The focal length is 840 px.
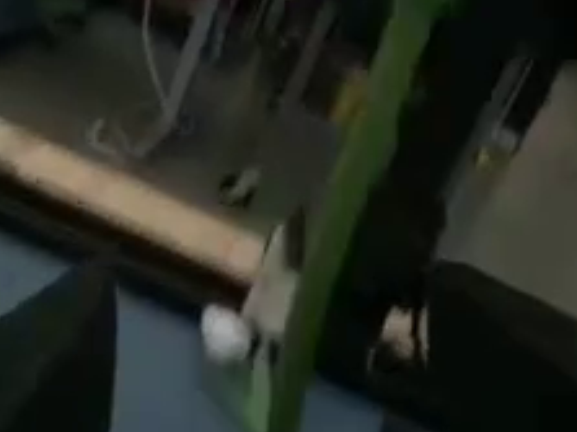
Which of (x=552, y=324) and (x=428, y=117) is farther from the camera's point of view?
(x=428, y=117)

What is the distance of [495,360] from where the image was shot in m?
0.088

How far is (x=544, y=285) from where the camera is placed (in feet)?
10.572

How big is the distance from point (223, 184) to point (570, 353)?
9.702 ft

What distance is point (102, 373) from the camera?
0.311ft

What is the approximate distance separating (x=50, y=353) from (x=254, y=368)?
600 mm

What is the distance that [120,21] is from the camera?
416.0 cm

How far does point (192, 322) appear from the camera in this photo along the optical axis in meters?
0.702

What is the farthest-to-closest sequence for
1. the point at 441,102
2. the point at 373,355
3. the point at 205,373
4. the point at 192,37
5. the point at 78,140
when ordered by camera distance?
the point at 192,37
the point at 78,140
the point at 373,355
the point at 205,373
the point at 441,102

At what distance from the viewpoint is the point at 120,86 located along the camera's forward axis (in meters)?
3.456

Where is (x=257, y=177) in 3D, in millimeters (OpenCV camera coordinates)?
(-124, -149, 3144)

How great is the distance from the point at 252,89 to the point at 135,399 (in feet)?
10.922

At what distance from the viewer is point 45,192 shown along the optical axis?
0.761m

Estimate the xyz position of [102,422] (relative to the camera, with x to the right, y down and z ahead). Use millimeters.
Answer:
(-21, 23, 94)

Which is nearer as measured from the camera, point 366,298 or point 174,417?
point 174,417

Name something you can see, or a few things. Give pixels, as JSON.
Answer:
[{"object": "stem", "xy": [345, 205]}]

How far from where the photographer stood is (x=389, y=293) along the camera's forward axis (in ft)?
2.227

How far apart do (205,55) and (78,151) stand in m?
0.757
